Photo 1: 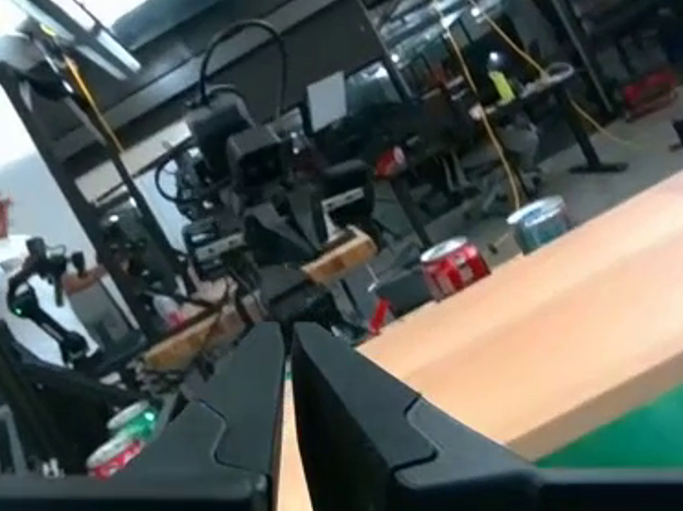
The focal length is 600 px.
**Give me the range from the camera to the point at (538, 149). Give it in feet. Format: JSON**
{"estimate_ft": 7.0}

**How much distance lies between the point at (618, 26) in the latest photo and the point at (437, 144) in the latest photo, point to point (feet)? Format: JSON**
{"estimate_ft": 2.8}

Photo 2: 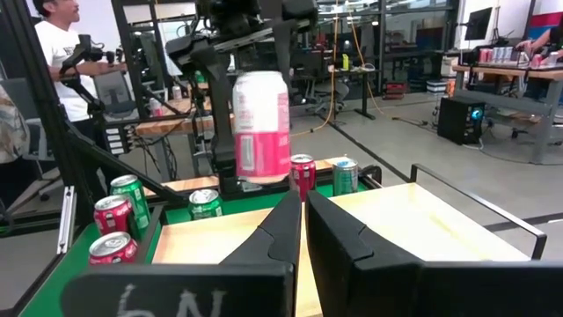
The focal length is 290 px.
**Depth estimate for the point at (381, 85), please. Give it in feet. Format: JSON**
{"estimate_ft": 7.6}

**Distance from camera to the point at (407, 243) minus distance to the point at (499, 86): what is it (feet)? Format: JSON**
{"estimate_ft": -4.6}

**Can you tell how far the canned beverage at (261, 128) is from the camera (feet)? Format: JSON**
{"estimate_ft": 1.0}

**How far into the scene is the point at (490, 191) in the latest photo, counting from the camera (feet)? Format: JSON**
{"estimate_ft": 5.7}

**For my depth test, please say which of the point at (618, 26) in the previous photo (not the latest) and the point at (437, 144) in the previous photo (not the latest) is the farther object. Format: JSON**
{"estimate": "point at (618, 26) in the previous photo (not the latest)"}

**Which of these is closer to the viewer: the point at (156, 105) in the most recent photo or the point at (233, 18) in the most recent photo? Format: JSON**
{"estimate": "point at (233, 18) in the most recent photo"}

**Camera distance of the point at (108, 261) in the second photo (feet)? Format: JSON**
{"estimate_ft": 0.9}

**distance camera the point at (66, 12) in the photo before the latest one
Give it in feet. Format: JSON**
{"estimate_ft": 5.9}

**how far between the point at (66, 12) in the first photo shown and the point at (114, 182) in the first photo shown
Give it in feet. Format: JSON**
{"estimate_ft": 1.9}

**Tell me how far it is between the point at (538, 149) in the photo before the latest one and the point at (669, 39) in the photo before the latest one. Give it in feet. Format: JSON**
{"estimate_ft": 2.0}

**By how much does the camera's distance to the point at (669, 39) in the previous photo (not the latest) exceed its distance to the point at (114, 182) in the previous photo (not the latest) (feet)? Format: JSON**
{"estimate_ft": 1.1}

